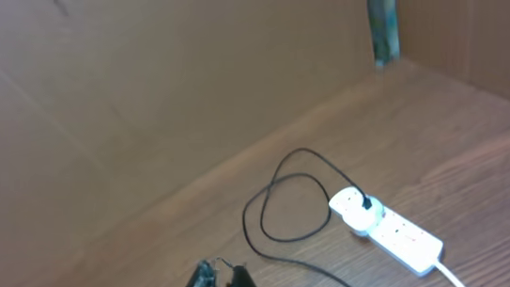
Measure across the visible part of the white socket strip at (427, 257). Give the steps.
Actual size ≈ 6.8 cm
Endpoints: (416, 274), (440, 240)
Size in pixels = √((440 − 416)² + (274 − 240)²) = 42 px
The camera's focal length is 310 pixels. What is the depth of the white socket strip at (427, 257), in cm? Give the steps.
Depth = focal length × actual size ÷ size in pixels = 310 × 6.8 ÷ 42 = 50.2 cm
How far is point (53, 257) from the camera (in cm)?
95.1
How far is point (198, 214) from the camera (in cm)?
81.5
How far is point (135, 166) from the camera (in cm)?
84.6
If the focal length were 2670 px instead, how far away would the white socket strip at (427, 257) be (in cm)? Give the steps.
Depth = focal length × actual size ÷ size in pixels = 2670 × 6.8 ÷ 42 = 432.3 cm
